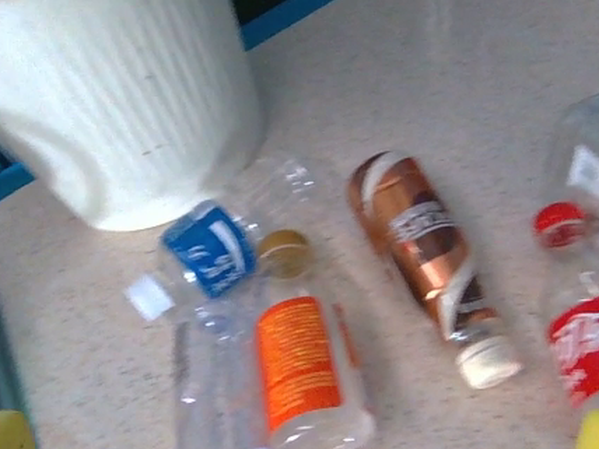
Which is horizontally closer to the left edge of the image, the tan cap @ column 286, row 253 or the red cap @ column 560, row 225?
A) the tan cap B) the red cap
A
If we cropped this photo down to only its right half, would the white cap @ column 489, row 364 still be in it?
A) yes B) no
A
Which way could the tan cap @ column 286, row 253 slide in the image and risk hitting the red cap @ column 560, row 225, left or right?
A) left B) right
B
